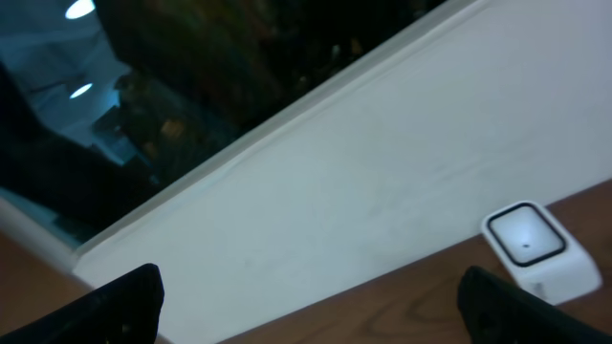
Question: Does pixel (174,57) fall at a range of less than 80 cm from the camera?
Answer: yes

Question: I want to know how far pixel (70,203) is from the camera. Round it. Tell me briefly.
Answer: Depth: 62 cm.

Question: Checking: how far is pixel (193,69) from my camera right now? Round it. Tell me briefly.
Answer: 49 cm, roughly.

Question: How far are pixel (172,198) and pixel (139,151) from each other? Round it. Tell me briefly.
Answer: About 10 cm apart.

